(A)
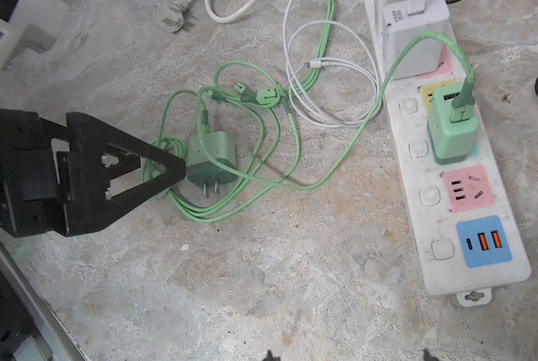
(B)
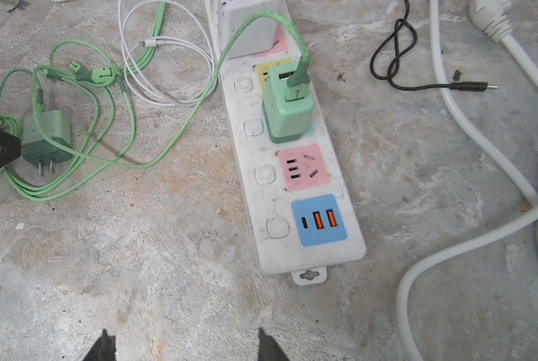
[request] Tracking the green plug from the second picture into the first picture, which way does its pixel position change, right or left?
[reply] right
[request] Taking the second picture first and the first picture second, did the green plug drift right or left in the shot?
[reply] right
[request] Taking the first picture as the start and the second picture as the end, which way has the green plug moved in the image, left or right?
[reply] left
